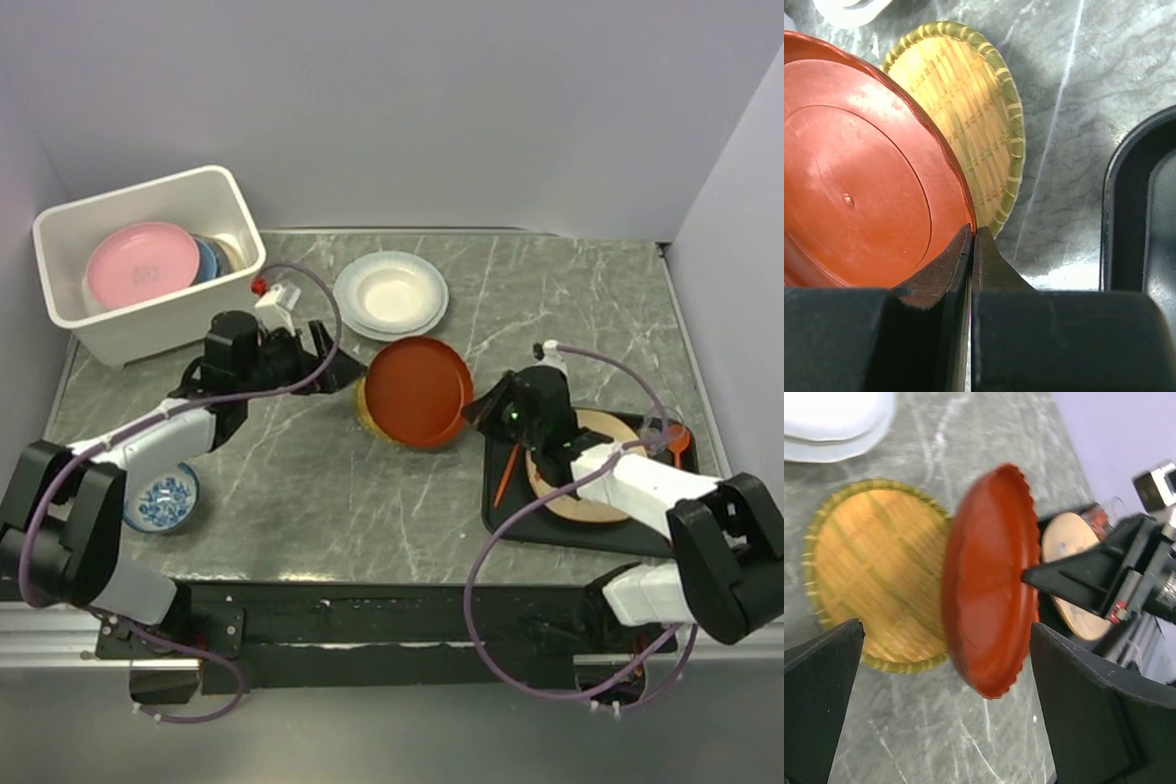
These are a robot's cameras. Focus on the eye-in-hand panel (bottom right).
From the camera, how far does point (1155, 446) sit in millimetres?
617

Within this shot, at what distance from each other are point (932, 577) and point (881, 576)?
0.057 metres

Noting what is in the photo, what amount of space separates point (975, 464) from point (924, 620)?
237 millimetres

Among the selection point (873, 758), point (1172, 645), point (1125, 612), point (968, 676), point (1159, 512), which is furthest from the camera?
point (1172, 645)

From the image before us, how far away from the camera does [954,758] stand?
1.009ft

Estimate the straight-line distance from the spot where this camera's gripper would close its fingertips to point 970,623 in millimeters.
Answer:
101

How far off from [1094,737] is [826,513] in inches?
9.61

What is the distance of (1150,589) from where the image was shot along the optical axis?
0.294 metres

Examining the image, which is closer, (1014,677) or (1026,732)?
(1014,677)

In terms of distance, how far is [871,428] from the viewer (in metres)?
0.266

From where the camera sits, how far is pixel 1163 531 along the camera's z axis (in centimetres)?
27.8

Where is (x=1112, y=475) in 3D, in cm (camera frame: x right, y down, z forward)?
(27.2, -23.3, 67.9)

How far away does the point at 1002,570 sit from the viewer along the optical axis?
0.294 meters

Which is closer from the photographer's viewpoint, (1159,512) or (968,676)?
(968,676)

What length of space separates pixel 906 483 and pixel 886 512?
6.0 cm

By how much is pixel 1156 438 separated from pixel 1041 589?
48.4 centimetres

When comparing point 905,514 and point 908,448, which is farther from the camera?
point 908,448

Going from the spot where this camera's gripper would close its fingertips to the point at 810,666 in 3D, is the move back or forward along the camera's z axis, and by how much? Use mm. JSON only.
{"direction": "back", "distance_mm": 55}

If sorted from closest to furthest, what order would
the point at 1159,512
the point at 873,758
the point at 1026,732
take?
the point at 873,758 < the point at 1159,512 < the point at 1026,732

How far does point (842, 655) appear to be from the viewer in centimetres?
12.0

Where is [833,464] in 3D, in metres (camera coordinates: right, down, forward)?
(-0.134, -0.113, 0.282)

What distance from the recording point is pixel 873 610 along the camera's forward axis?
26.8 cm

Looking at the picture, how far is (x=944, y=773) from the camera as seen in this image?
0.974 ft

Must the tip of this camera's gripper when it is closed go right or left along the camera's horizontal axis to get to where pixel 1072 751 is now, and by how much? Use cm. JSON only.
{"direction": "right", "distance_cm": 4.3}

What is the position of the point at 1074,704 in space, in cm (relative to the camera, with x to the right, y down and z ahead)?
(2.7, 3.3, 9.3)

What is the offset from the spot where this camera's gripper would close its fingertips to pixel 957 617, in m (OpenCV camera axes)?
(0.003, -0.001, 0.037)

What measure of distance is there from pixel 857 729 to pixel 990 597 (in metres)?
0.154
